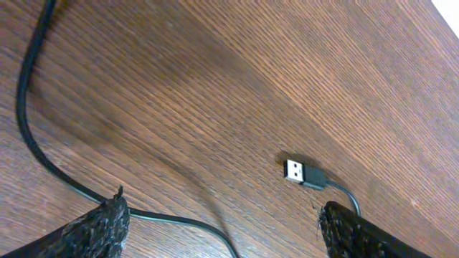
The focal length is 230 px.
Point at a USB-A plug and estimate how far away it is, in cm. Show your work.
Position in the image: (302, 174)
Edges: (301, 184), (307, 166)
Apparent size = sqrt((307 - 301)**2 + (184 - 166)**2) = 19 px
Real size ~ 1.2 cm
Distance = focal length * real size / apparent size = 230 * 1.2 / 19 = 14.5 cm
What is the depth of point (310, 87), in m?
0.160
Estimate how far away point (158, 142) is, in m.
0.130
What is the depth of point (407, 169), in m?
0.194
